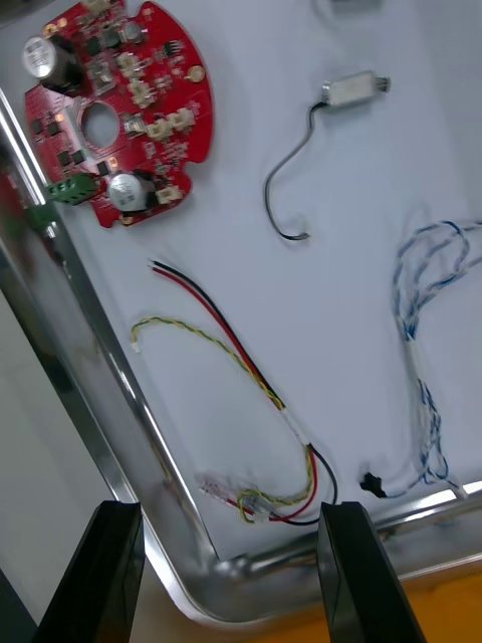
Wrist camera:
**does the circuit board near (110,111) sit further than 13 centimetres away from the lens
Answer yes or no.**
Yes

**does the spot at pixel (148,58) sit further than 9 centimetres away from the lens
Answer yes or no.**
Yes

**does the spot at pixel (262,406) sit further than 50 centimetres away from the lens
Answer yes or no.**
No

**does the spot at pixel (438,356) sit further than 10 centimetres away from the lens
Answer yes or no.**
Yes

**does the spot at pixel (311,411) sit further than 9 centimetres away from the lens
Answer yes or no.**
Yes

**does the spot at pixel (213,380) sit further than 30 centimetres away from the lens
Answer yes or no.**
No

